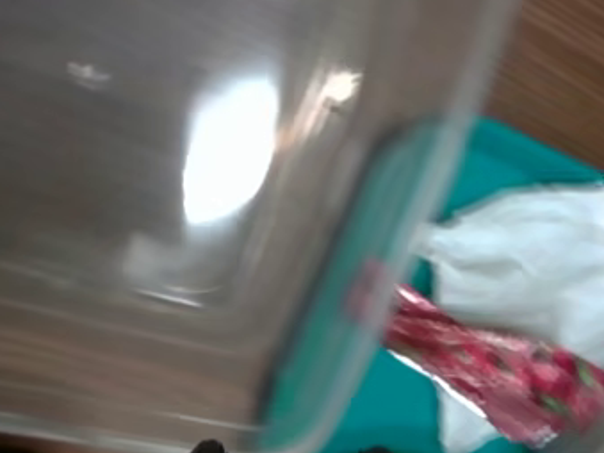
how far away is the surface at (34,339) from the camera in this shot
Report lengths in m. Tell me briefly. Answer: 0.247m from the camera.
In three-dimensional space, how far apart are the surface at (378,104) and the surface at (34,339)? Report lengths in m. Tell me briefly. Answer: Close to 0.183m.
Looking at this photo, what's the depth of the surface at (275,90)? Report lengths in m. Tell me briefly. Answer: Around 0.250m.
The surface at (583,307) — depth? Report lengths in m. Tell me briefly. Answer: The camera is 0.305m from the surface at (583,307).
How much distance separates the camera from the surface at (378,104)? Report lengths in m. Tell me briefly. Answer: Close to 0.263m.
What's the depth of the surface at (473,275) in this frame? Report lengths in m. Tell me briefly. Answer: Approximately 0.284m.
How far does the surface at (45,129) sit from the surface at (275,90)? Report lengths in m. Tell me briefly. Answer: They're about 0.094m apart.
